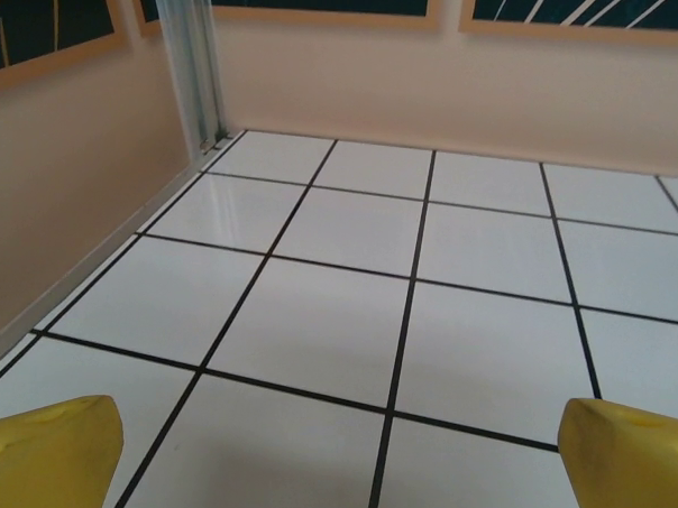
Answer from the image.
Estimate the distance from the camera to the peach wall at x=448, y=88. Measure in cm.
44.6 cm
How do the point at x=644, y=443 and the metal post at x=195, y=65 compare, which is closer to the camera?
the point at x=644, y=443
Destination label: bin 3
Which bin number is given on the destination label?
The destination label gives bin 3.
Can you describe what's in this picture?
Two yellow gripper fingers are held over an empty white tiled surface with dark lines, with peach-colored walls and dark framed panels behind it.
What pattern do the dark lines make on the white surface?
A grid of squares
